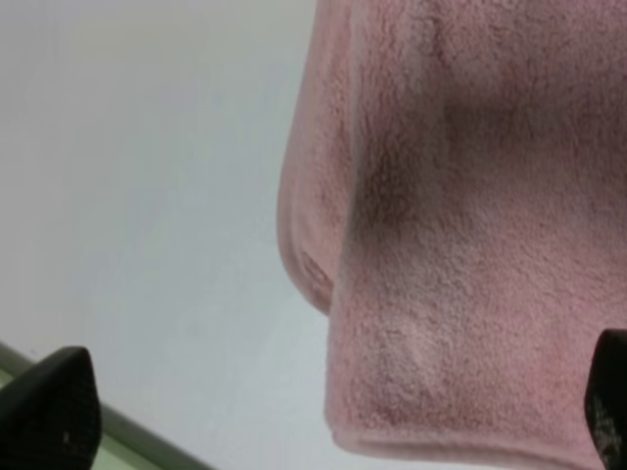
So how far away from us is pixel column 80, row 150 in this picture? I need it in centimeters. 26.1
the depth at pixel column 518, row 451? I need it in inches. 6.7
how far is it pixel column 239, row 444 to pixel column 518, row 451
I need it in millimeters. 128
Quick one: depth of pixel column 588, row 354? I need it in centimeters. 16.3
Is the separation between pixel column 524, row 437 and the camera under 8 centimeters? no
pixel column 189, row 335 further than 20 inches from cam no
